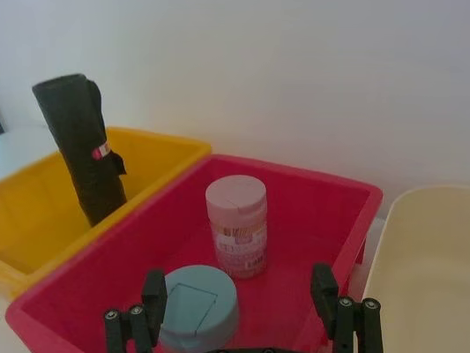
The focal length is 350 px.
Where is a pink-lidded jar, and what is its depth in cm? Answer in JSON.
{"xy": [238, 222], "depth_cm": 26.7}
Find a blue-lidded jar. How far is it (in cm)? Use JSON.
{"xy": [199, 307], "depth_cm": 18.4}
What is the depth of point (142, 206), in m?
0.29
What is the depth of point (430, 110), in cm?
29.9
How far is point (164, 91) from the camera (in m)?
0.45
